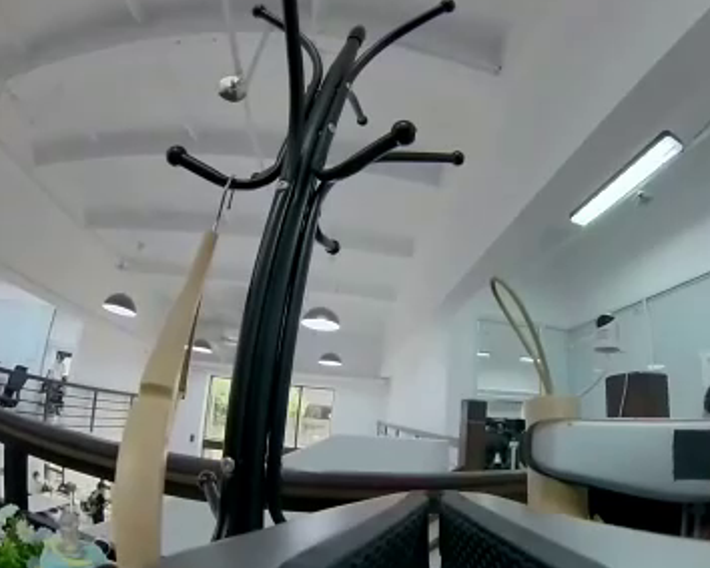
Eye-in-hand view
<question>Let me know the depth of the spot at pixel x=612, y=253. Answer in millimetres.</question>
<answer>About 2391 mm from the camera.</answer>
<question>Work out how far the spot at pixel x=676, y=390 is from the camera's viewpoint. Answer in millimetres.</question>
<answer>Looks like 1546 mm.</answer>
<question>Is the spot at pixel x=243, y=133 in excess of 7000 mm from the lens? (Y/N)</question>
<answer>N</answer>
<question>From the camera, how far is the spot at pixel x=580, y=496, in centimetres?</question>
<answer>Roughly 8.2 cm from the viewpoint.</answer>
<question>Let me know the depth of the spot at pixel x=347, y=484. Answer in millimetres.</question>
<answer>Its depth is about 504 mm.</answer>
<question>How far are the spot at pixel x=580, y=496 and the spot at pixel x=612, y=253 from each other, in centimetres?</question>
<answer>Around 340.2 cm, point to point.</answer>
